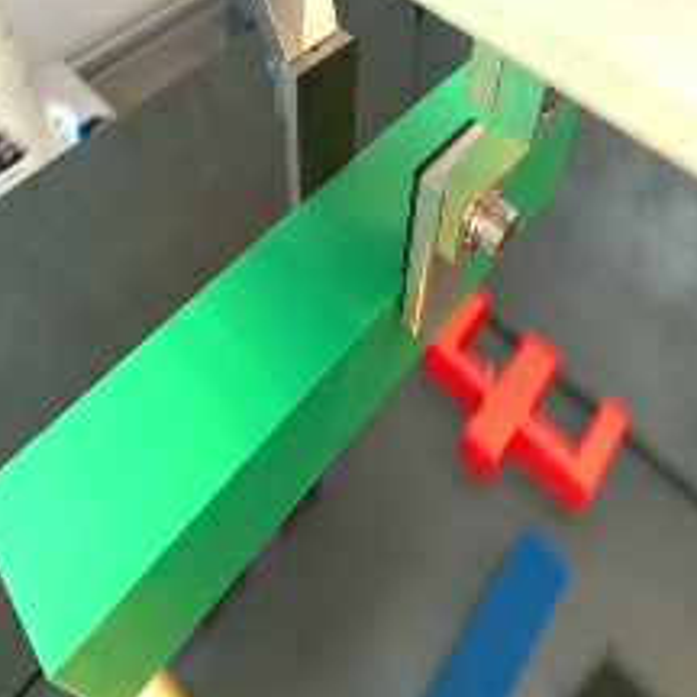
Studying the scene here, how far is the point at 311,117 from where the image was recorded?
6.23 inches

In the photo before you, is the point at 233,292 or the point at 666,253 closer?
the point at 233,292

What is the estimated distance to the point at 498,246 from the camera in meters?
0.123

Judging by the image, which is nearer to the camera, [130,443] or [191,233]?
[130,443]

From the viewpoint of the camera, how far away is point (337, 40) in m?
0.155

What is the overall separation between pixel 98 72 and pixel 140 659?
2.402ft

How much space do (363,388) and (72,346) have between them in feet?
0.864

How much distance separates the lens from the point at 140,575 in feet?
0.371

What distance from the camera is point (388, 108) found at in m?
0.493

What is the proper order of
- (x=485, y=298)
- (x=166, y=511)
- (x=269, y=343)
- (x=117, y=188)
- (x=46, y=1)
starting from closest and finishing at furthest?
(x=166, y=511), (x=269, y=343), (x=117, y=188), (x=485, y=298), (x=46, y=1)

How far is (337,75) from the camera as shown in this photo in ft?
0.516

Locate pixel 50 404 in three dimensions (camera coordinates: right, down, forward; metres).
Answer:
(-0.202, 0.029, 0.335)

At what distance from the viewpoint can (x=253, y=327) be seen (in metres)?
0.146

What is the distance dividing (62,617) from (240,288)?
79 millimetres

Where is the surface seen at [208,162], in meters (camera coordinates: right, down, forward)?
(-0.110, -0.109, 0.392)

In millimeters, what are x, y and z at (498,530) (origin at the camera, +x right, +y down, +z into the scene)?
(116, 106, 394)

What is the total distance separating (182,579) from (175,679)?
25.9 cm

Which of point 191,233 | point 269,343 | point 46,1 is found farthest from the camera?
point 46,1

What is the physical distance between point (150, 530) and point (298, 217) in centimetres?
8.7

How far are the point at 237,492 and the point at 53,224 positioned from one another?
0.912ft

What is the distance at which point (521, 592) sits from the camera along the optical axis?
0.338 metres

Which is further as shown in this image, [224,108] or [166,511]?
[224,108]

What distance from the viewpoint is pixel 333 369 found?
0.144 m
